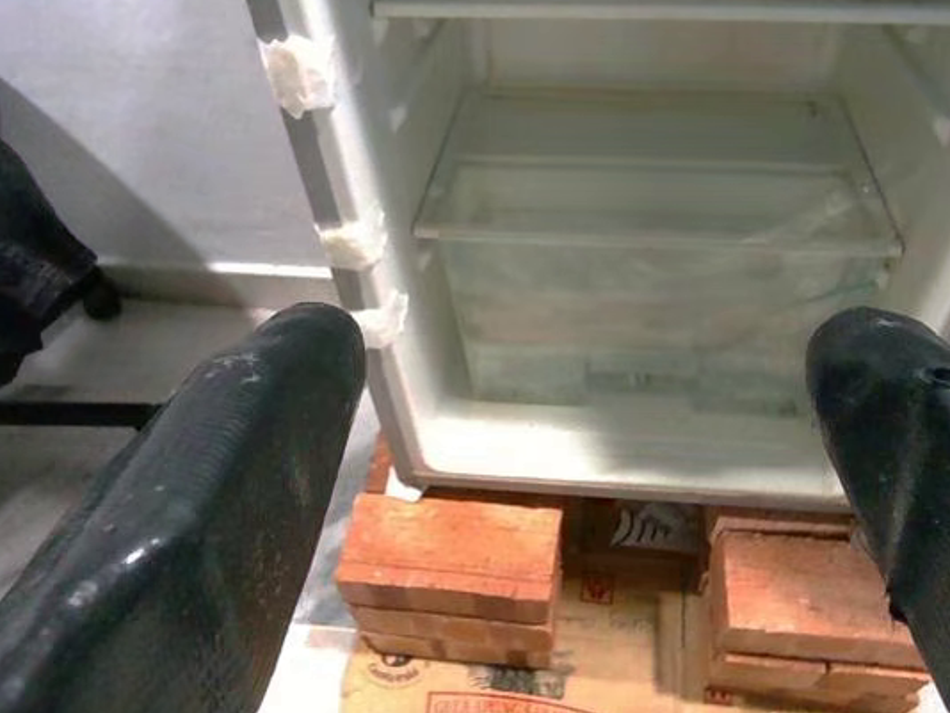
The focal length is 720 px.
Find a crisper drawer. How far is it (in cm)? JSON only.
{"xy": [764, 232], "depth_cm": 56.3}
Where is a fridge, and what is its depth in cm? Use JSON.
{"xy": [566, 280], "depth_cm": 60.3}
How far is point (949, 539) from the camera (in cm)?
6.9
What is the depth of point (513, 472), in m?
0.669
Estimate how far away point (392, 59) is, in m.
0.489
